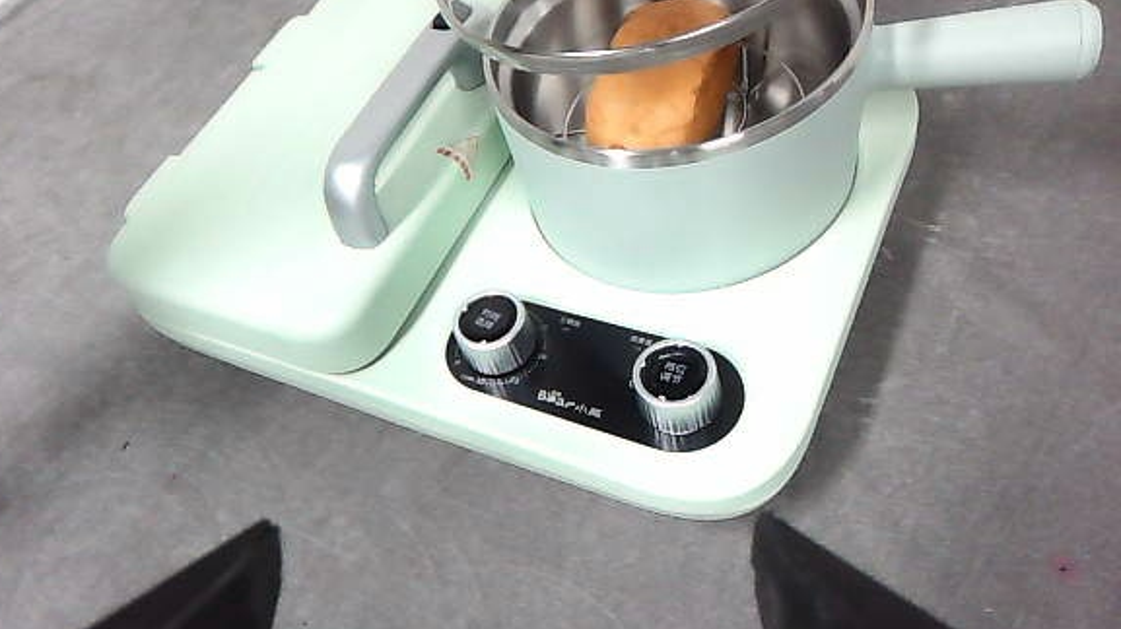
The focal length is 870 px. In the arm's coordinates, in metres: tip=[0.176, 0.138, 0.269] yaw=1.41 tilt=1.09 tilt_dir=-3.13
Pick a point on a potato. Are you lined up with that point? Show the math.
Potato: pixel (665, 74)
Spot straight below the gripper: below the image
Offset right in the image ≈ 0.029 m
Offset up in the image ≈ 0.251 m
Image right, in the arm's axes = (cos(yaw), sin(yaw)) = (cos(1.41), sin(1.41)) = (0.160, 0.987)
Image up, in the arm's axes = (-sin(yaw), cos(yaw)) = (-0.987, 0.160)
Move = offset right × image right + offset up × image up = 0.029 × (0.160, 0.987) + 0.251 × (-0.987, 0.160) = (-0.243, 0.069) m
Target = tip + move = (0.176, 0.138) + (-0.243, 0.069) = (-0.067, 0.207) m
Length of the move = √((-0.243)² + 0.069²) = 0.253 m
Lined up (within 0.02 m)? 0.253 ≥ 0.02, so no
